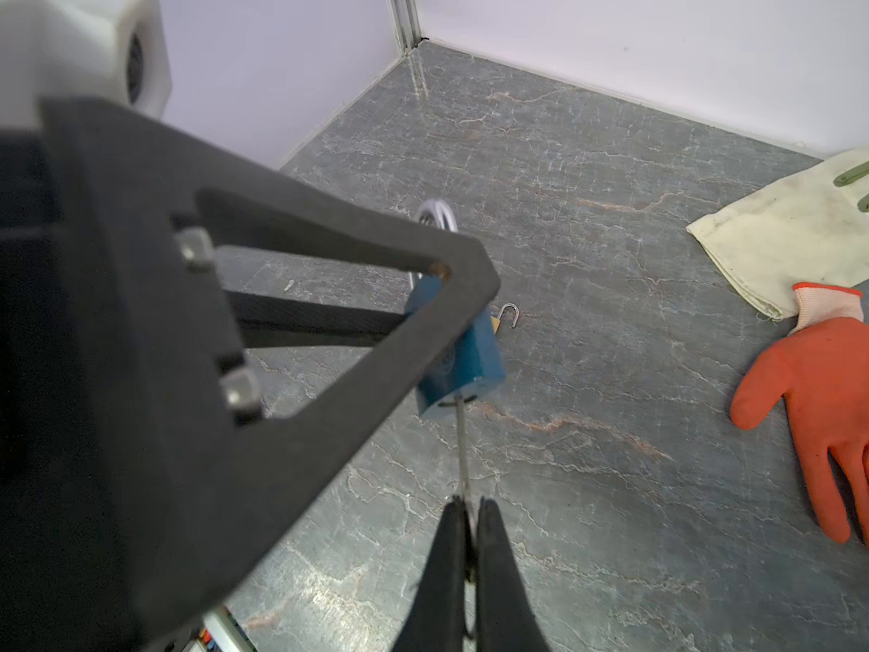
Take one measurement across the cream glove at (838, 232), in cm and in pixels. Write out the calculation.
Real span ≈ 13.9 cm
Endpoints: (808, 169), (862, 281)
Span in the image = √((862 − 808)² + (281 − 169)²) = 124 px
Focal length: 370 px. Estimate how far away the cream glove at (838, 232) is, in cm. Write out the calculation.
Depth = focal length × real span / span in the image = 370 × 13.9 / 124 = 41.5 cm
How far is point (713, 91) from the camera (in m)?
0.485
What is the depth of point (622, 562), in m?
0.282
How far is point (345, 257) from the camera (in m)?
0.078
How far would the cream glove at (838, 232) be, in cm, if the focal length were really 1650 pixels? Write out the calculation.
Depth = focal length × real span / span in the image = 1650 × 13.9 / 124 = 185.0 cm
